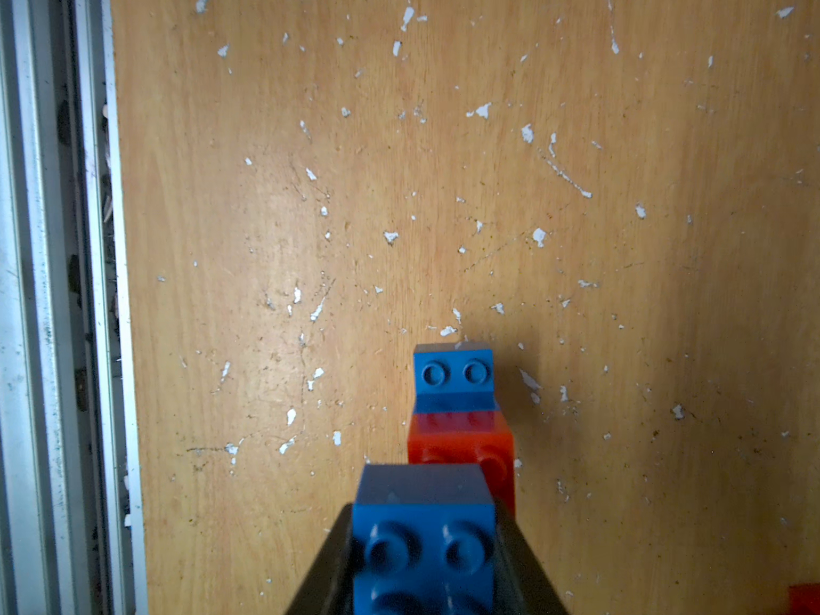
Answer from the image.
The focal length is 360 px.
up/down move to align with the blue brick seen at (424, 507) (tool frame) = up 21 millimetres
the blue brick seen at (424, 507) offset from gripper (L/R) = right 2 millimetres
